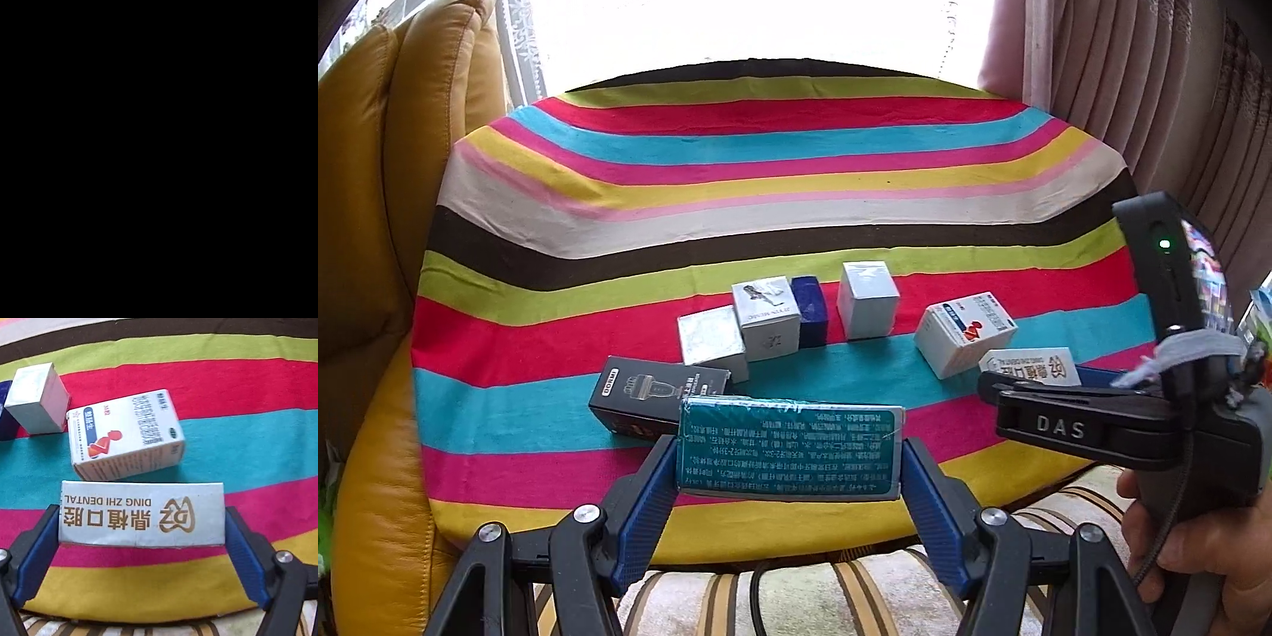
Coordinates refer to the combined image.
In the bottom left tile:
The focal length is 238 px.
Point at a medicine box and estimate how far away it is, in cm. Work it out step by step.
Pixel: (126, 437)
Edges: (70, 449), (181, 424)
Size in the image = sqrt((181 - 70)^2 + (449 - 424)^2) = 114 px
True size ≈ 6.7 cm
Distance = focal length * true size / size in the image = 238 * 6.7 / 114 = 14.0 cm
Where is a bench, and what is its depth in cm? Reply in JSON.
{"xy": [255, 319], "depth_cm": 24.4}
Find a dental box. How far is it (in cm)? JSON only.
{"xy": [142, 516], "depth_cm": 10.3}
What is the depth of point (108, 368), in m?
0.218
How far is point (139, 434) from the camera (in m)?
0.138
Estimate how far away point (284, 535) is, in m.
0.138
